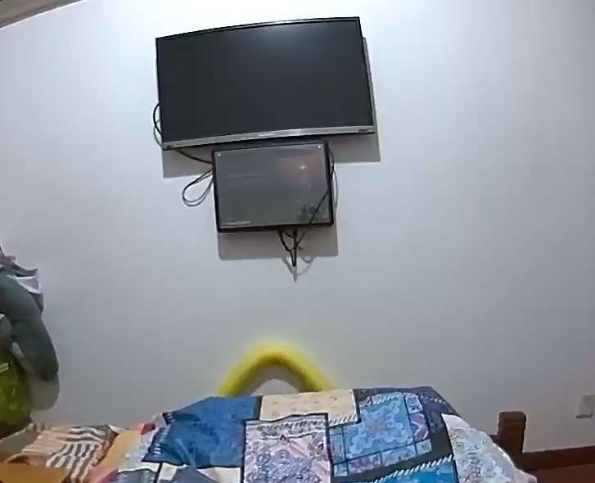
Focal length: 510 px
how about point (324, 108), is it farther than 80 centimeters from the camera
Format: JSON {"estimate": true}
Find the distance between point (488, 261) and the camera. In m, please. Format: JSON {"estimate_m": 1.762}
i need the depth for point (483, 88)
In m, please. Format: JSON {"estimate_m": 1.755}
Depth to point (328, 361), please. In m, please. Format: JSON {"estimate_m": 1.790}
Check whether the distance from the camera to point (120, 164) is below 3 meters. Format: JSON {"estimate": true}
